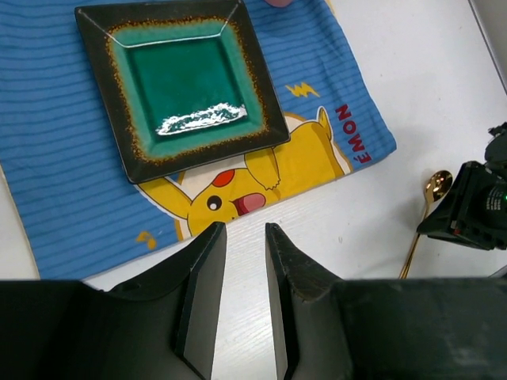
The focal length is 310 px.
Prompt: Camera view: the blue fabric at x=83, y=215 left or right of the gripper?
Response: Left for the blue fabric at x=83, y=215.

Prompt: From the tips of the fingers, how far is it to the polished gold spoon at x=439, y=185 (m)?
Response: 0.449 metres away.

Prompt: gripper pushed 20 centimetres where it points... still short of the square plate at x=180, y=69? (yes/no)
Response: yes

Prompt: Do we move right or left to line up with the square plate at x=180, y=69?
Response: I'm going with left.

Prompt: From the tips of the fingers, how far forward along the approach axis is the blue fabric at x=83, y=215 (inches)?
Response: Close to 4.3 inches.

